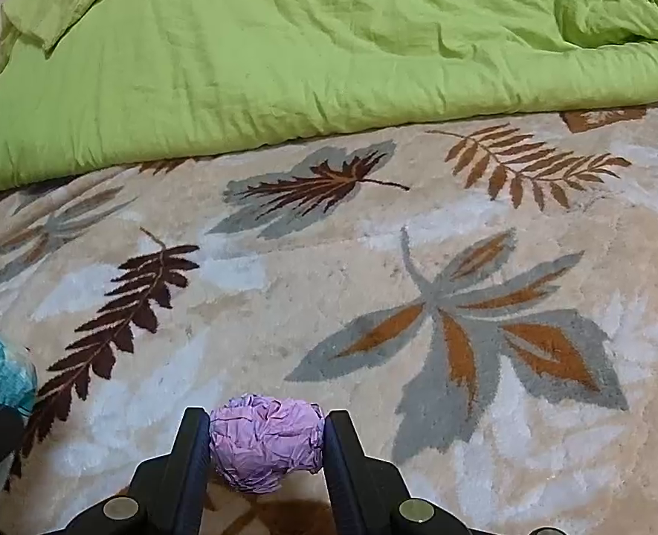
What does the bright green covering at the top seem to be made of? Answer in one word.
Fabric
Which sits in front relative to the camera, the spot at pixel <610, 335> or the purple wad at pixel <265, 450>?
purple wad at pixel <265, 450>
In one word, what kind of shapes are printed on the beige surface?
Leaves
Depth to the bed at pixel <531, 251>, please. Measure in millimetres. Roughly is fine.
254
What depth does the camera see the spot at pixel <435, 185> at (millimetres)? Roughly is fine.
330
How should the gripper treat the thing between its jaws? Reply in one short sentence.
Hold it gently, as squeezing hard could crush it further.
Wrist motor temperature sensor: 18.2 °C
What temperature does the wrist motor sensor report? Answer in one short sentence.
The wrist motor sensor reports 18.2 °C.
